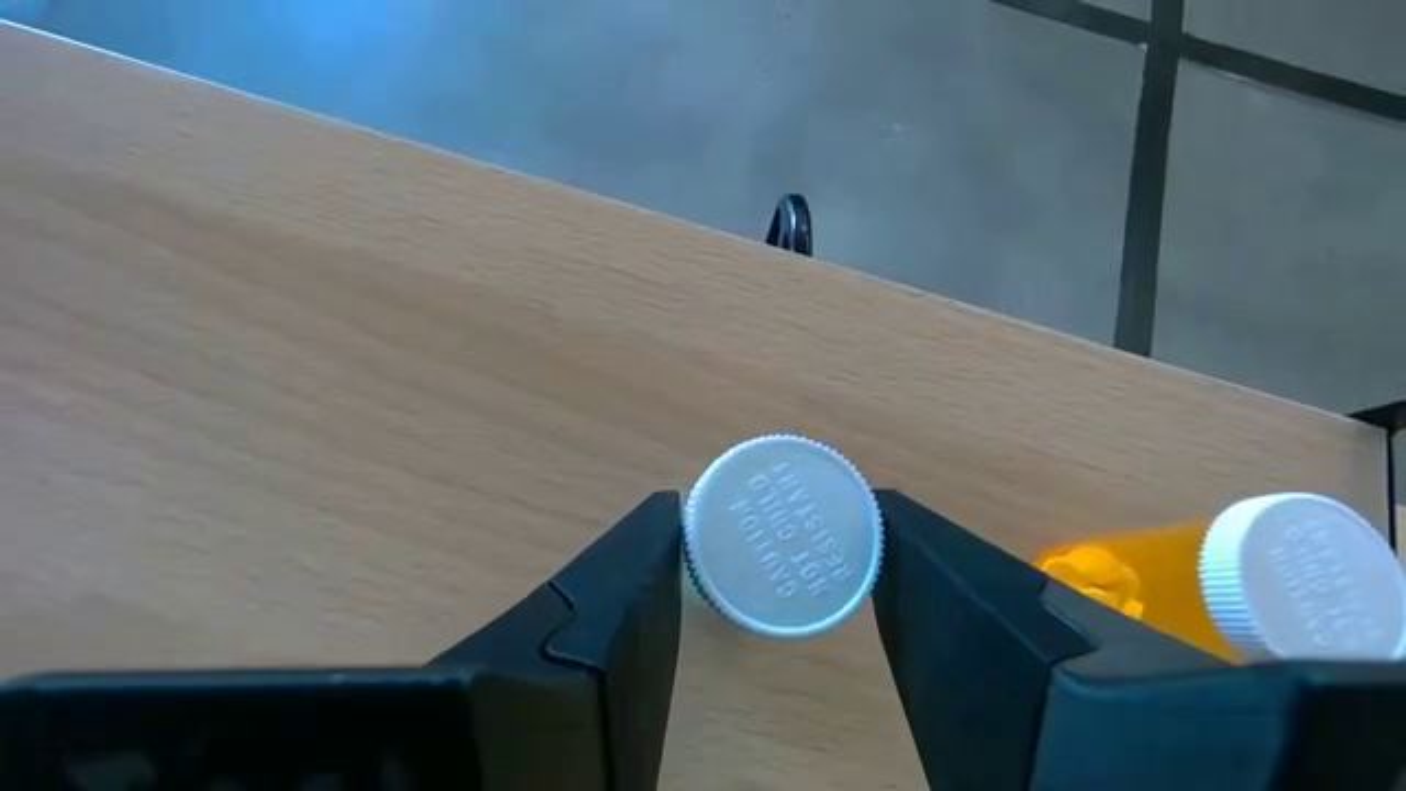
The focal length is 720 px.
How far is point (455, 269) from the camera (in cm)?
16.6
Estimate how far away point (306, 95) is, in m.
1.28
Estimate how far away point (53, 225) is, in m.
0.16
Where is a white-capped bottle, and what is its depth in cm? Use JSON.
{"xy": [785, 535], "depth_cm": 9.2}
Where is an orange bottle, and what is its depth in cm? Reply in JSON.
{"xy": [1231, 576], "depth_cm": 9.9}
